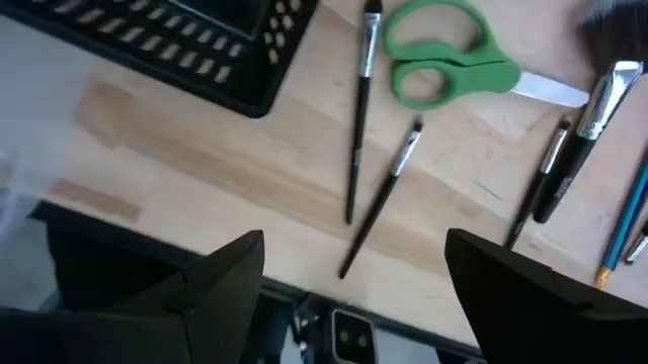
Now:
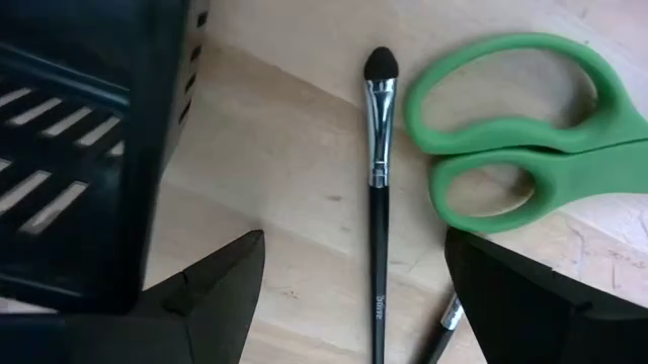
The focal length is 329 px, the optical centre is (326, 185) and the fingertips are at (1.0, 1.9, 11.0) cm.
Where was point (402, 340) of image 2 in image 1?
[367, 185]
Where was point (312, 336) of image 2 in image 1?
[313, 179]
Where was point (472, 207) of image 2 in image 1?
[413, 95]
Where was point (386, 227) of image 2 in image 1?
[366, 104]
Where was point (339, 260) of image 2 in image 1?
[336, 125]
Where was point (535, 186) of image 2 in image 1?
[447, 85]
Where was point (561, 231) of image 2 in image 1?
[462, 116]
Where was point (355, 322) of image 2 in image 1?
[341, 169]
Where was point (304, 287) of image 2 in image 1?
[312, 144]
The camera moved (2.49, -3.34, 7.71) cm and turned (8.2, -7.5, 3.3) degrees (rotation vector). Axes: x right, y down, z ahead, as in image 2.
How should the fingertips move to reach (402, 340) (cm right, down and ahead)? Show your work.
In image 1: (367, 185)
Lens distortion: small
Corrected for the turn = (367, 185) rotated by (-8.2, 7.5, -3.3) degrees = (414, 229)
Shift in y = 229 − 340 = -111 px
Pixels from centre = 229 − 185 = 44 px
Depth = (focal length × move down − pixels from centre × move ahead) ÷ shift = (329 × (-3.34) − 44 × 7.71) ÷ (-111) = (-1098.86 − 339.24) ÷ (-111) = -1438.1 ÷ (-111) = 13.0 cm
Right of the camera = (x − centre x) × depth ÷ focal length = (402 − 326) × 13.0 ÷ 329 = 3.0 cm
Down from the camera = (y − centre y) × depth ÷ focal length = (340 − 185) × 13.0 ÷ 329 = 6.1 cm
Offset = (right, down, depth) − fingertips = (3.0, 6.1, 13.0) − (1.0, 1.9, 11.0) = (2.0, 4.2, 2.0) cm
Between the fingers? no
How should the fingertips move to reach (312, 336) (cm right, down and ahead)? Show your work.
In image 1: (313, 179)
Lens distortion: small
Corrected for the turn = (313, 179) rotated by (-8.2, 7.5, -3.3) degrees = (357, 226)
Shift in y = 226 − 336 = -110 px
Pixels from centre = 226 − 185 = 41 px
Depth = (focal length × move down − pixels from centre × move ahead) ÷ shift = (329 × (-3.34) − 41 × 7.71) ÷ (-110) = (-1098.86 − 316.11) ÷ (-110) = -1414.97 ÷ (-110) = 12.9 cm
Right of the camera = (x − centre x) × depth ÷ focal length = (312 − 326) × 12.9 ÷ 329 = -0.5 cm
Down from the camera = (y − centre y) × depth ÷ focal length = (336 − 185) × 12.9 ÷ 329 = 5.9 cm
Offset = (right, down, depth) − fingertips = (-0.5, 5.9, 12.9) − (1.0, 1.9, 11.0) = (-1.5, 4.0, 1.9) cm
Between the fingers? no
